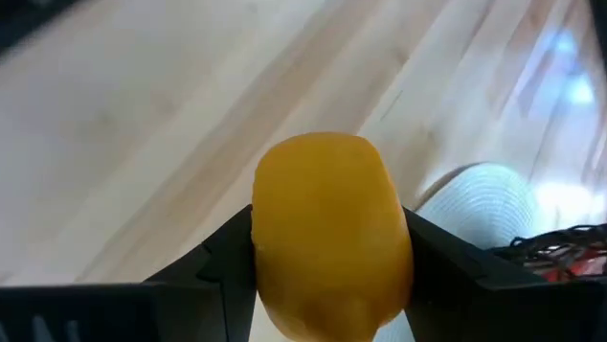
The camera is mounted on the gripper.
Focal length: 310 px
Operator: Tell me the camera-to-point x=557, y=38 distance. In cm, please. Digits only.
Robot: 41.4
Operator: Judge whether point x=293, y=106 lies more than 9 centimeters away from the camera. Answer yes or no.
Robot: Yes
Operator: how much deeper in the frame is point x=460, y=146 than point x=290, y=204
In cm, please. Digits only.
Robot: 21.1
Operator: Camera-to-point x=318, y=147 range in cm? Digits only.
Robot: 8.8
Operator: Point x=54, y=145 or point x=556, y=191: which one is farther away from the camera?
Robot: point x=556, y=191
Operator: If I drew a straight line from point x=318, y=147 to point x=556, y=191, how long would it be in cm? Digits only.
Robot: 48.6
